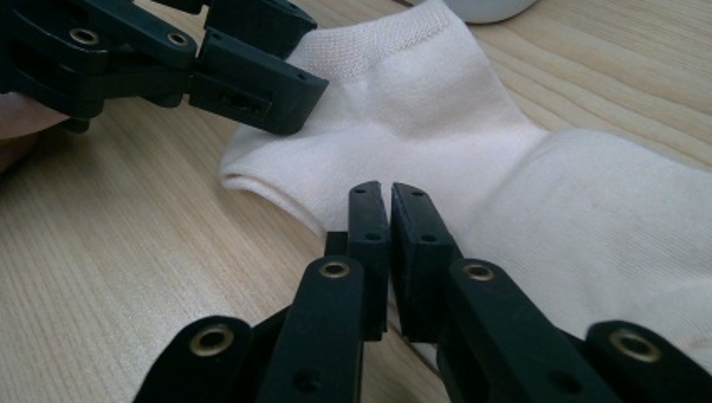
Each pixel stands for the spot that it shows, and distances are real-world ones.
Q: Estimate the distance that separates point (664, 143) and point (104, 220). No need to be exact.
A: I'd say 19 cm.
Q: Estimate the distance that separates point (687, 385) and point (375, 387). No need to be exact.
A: I'd say 6 cm.
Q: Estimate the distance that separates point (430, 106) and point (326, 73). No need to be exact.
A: I'd say 4 cm.
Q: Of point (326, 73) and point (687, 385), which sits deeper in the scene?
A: point (326, 73)
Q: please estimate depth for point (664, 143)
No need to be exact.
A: 12 cm or so.
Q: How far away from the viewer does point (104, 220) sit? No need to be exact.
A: About 13 cm.
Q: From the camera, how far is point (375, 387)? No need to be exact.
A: 9 cm, roughly.
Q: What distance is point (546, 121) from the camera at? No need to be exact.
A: 13 cm.
